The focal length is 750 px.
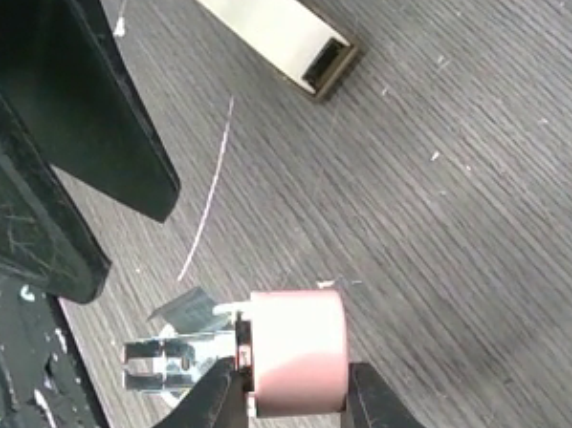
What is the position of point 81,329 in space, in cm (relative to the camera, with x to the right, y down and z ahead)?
(-9.2, 5.2, 33.6)

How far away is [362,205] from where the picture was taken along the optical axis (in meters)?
0.264

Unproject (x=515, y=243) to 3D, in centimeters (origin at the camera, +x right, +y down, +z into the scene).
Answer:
(7.0, 0.9, 22.6)

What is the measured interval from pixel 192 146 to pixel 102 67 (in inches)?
5.14

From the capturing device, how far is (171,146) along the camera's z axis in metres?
0.334

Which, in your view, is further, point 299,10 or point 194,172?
point 194,172

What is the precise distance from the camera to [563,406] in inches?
8.01

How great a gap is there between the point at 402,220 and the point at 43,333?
0.190m

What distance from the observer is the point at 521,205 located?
229 millimetres

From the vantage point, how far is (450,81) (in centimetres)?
25.7

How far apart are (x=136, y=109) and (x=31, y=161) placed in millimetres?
41

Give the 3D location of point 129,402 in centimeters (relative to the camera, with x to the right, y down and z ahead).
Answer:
(-6.5, 7.8, 30.6)

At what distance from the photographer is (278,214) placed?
28.6cm

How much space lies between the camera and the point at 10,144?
0.533ft

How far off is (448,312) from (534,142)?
59mm

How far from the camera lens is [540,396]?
8.19 inches

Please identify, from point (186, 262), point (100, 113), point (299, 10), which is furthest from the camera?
point (186, 262)

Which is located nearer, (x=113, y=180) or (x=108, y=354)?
(x=113, y=180)

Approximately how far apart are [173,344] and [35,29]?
0.286ft

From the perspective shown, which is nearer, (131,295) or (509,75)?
(509,75)

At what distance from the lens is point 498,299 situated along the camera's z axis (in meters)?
0.224

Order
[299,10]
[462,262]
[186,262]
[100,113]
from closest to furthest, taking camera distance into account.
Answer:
1. [100,113]
2. [462,262]
3. [299,10]
4. [186,262]

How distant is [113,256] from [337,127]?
122 mm
